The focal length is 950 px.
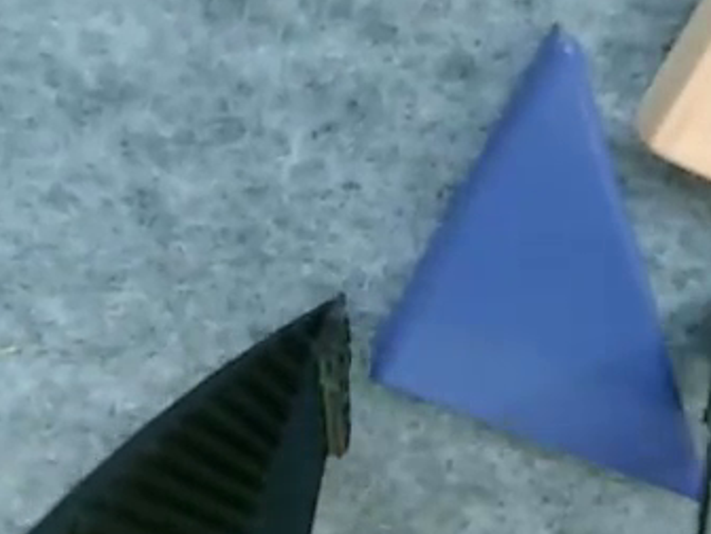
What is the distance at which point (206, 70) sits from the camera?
105 mm

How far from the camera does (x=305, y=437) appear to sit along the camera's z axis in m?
0.11

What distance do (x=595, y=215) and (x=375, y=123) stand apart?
0.090 ft

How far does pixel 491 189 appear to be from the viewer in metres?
0.11

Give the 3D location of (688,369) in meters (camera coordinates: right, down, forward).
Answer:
(0.043, 0.013, 0.124)

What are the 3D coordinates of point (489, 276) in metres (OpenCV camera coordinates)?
(0.016, 0.001, 0.114)

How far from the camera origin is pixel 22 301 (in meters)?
0.12

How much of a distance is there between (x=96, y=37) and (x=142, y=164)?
0.01m

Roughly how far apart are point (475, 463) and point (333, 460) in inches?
0.77

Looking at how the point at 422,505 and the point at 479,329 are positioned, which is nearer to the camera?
the point at 479,329

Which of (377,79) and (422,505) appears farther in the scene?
(422,505)

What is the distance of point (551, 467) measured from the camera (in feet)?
0.44

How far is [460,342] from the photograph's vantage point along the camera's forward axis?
0.12 metres

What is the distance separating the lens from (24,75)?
0.349ft

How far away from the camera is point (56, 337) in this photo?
0.410ft

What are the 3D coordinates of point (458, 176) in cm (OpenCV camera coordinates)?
(1.2, -1.1, 11.1)

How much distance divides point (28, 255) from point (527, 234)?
0.06m

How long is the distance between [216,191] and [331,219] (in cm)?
1.4

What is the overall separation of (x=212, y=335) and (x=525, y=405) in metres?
0.04

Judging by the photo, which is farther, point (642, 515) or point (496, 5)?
point (642, 515)

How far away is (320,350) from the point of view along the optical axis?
0.379 feet
